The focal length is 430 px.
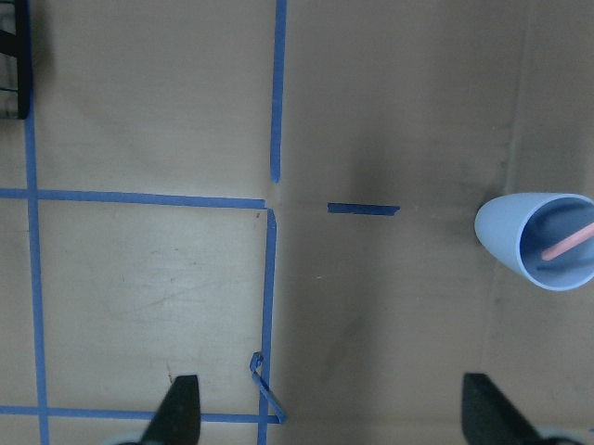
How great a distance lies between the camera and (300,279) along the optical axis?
45.0 centimetres

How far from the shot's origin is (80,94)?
0.413 meters

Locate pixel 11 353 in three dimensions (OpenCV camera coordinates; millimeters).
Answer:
(-309, 141, 456)

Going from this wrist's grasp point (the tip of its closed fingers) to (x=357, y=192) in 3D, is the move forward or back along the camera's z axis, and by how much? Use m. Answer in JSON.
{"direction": "forward", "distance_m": 0.275}

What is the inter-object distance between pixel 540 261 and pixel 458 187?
103 mm

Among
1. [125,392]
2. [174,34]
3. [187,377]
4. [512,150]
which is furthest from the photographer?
[125,392]

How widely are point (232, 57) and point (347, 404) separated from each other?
1.263ft

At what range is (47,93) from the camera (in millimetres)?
412

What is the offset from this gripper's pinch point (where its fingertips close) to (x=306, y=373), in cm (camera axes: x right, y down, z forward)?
(-0.6, 10.7, 30.8)

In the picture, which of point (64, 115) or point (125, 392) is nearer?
point (64, 115)

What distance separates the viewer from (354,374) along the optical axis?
1.540ft

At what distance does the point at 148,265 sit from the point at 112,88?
0.178 metres

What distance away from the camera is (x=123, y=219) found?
0.435 metres

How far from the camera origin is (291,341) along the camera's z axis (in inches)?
18.17

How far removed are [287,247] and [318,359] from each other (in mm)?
129

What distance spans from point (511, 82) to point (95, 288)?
1.541 ft

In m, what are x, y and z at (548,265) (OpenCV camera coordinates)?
(0.224, 0.040, 0.389)

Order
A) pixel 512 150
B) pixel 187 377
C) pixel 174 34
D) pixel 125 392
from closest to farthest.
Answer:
pixel 187 377
pixel 174 34
pixel 512 150
pixel 125 392

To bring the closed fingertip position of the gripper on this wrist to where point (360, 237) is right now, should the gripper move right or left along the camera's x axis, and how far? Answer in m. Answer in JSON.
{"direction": "right", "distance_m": 0.050}

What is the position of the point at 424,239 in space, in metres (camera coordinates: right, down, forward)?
(0.128, 0.018, 0.445)

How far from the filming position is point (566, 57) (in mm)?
417

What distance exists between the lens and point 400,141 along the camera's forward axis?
428mm

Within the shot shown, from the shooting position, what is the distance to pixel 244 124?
1.383 feet

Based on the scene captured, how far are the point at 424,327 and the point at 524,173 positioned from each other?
19.0cm

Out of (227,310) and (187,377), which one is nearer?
(187,377)

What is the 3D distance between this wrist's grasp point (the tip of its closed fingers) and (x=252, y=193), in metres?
0.293
